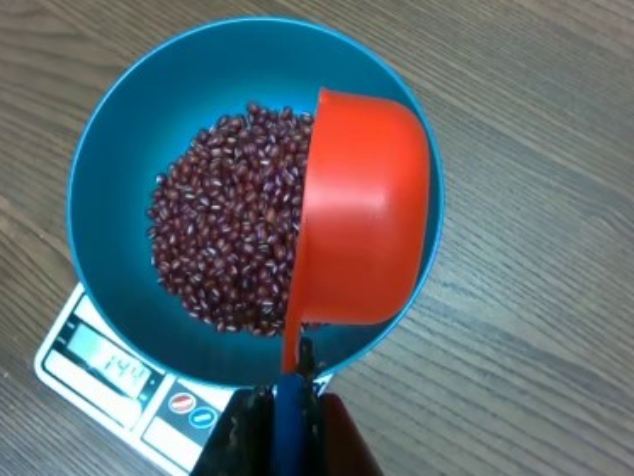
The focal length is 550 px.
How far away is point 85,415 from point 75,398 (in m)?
0.019

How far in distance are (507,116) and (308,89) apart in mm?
135

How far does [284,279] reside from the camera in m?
0.280

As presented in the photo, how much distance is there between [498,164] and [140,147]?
21.3 centimetres

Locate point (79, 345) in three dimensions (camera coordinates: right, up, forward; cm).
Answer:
(-14.0, -6.3, 32.1)

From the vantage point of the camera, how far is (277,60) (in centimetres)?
27.6

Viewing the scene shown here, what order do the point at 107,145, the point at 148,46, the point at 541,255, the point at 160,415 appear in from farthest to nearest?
the point at 148,46, the point at 541,255, the point at 160,415, the point at 107,145

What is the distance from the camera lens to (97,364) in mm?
320

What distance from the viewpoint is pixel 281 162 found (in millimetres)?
291

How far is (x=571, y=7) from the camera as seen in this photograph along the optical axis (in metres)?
0.353

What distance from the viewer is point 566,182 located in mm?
339

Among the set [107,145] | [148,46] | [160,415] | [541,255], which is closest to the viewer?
[107,145]

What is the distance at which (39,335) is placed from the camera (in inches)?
13.35

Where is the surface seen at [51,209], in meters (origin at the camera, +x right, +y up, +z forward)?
(-0.171, 0.018, 0.349)

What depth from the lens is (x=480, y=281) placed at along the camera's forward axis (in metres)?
0.334

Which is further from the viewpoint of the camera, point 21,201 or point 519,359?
point 21,201

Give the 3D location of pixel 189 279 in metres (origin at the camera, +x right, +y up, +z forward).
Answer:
(-0.067, -0.022, 0.289)

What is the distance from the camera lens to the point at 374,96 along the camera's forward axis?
0.856 ft

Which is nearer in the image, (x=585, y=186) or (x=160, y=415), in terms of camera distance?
(x=160, y=415)

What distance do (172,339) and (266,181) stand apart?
92 mm

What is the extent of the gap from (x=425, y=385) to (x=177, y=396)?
0.470 feet

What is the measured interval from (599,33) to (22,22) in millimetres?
384
